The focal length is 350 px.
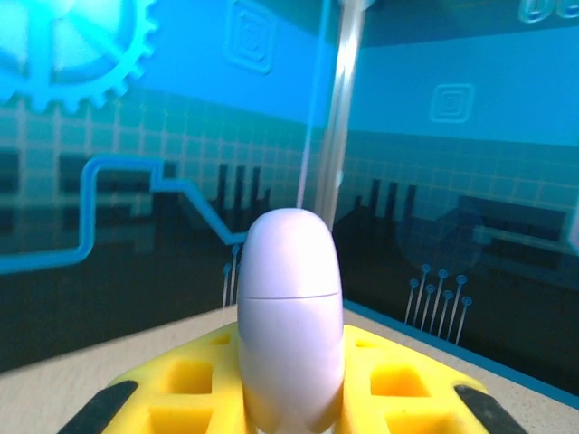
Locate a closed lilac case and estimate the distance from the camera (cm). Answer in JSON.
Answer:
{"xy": [289, 325], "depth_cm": 5.8}

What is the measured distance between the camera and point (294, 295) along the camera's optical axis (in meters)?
0.06

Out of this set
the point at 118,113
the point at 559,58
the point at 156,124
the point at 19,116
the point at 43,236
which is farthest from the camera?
the point at 559,58

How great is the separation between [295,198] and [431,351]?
429 millimetres

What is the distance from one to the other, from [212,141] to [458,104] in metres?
0.48

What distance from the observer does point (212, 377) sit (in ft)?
0.22

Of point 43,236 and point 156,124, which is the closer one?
point 43,236

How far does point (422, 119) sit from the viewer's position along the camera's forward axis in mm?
739

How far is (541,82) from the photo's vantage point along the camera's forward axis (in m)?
0.60

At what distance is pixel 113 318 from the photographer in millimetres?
555

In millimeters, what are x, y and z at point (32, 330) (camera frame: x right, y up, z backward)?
(-348, -154, -471)

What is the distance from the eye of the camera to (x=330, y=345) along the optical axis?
6.0 cm

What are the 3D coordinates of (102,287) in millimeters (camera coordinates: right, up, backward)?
(-285, -108, -533)

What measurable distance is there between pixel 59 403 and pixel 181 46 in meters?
0.52

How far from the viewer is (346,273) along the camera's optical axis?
2.895ft

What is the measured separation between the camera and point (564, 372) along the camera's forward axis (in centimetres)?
59.8

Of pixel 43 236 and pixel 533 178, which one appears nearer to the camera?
pixel 43 236

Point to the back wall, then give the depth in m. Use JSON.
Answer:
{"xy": [453, 133], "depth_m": 0.700}

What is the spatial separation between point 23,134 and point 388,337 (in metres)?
0.68
